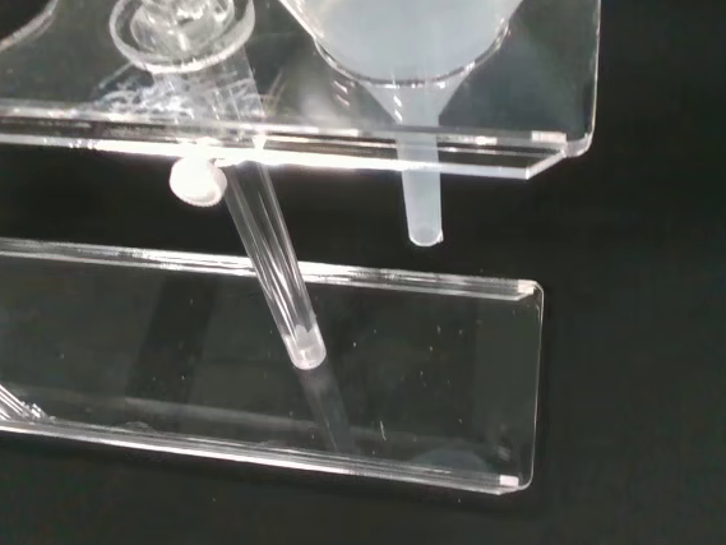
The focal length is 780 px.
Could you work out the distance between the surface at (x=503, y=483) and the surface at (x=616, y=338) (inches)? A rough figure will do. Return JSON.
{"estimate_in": 3}
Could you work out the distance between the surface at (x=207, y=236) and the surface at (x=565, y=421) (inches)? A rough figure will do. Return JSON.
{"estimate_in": 7}
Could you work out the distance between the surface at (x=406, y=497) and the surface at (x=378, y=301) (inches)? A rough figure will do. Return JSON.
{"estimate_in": 3}
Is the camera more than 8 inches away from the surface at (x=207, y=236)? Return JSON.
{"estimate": true}
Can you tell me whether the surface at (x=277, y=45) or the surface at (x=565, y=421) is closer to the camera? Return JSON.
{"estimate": "surface at (x=277, y=45)"}
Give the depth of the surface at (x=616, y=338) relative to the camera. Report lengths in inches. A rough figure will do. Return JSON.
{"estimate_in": 13}
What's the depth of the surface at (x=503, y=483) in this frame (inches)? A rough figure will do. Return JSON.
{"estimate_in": 12}
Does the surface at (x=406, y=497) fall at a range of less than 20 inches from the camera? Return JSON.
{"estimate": true}
